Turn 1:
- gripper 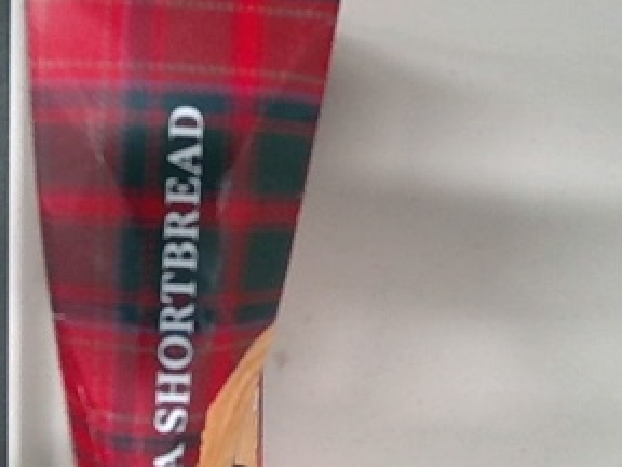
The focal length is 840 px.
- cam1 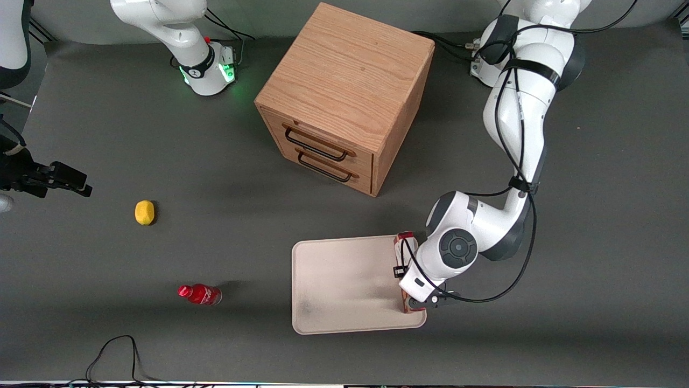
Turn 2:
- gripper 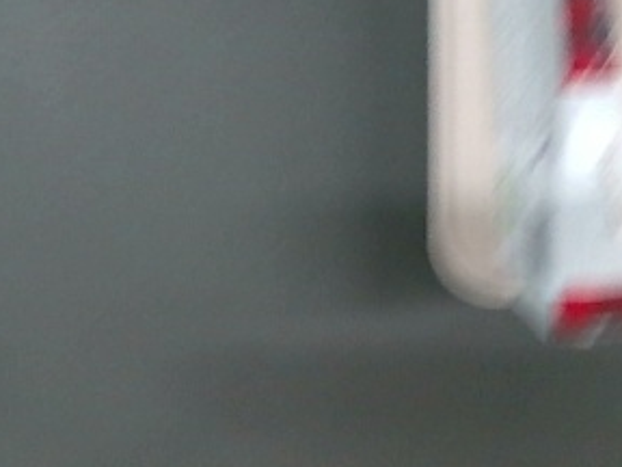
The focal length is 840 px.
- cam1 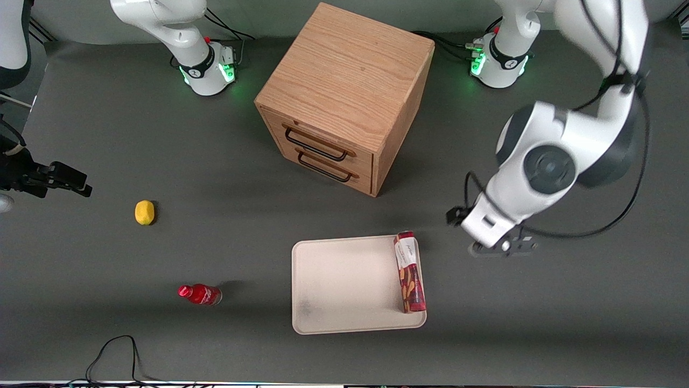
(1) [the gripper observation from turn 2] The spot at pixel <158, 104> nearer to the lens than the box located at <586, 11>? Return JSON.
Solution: {"result": false}
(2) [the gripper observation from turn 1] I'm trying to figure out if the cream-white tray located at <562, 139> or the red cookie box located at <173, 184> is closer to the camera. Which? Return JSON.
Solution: {"result": "red cookie box"}
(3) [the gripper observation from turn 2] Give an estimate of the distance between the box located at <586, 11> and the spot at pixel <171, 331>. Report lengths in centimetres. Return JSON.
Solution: {"result_cm": 23.7}
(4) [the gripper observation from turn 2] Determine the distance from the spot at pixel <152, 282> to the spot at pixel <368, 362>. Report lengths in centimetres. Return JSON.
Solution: {"result_cm": 11.5}
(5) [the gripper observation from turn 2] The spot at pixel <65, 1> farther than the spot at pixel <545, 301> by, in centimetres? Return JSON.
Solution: {"result_cm": 5.4}
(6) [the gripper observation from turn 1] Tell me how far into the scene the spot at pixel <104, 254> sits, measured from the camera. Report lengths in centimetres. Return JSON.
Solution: {"result_cm": 10.1}
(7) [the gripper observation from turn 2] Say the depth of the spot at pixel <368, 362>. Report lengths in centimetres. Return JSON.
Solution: {"result_cm": 42.3}
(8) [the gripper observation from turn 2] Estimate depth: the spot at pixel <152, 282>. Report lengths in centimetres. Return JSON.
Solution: {"result_cm": 40.7}
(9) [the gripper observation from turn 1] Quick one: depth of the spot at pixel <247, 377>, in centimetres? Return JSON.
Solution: {"result_cm": 11.0}
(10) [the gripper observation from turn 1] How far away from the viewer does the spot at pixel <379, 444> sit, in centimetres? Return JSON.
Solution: {"result_cm": 22.7}
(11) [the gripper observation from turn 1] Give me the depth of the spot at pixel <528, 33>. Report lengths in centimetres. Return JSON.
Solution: {"result_cm": 22.0}
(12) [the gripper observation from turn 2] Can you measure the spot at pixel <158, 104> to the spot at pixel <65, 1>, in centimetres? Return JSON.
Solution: {"result_cm": 6.3}
